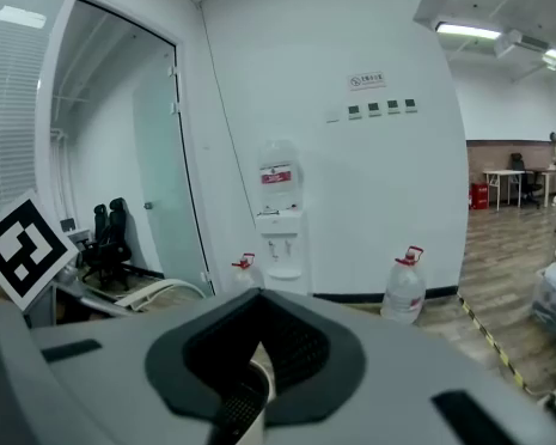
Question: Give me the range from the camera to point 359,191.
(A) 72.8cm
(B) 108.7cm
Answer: B

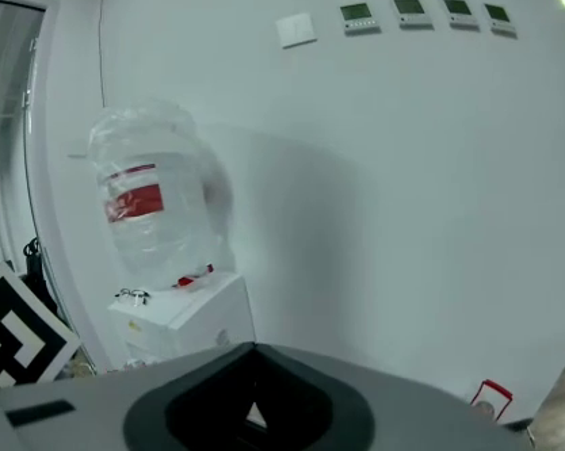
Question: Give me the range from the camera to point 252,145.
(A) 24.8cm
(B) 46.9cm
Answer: B

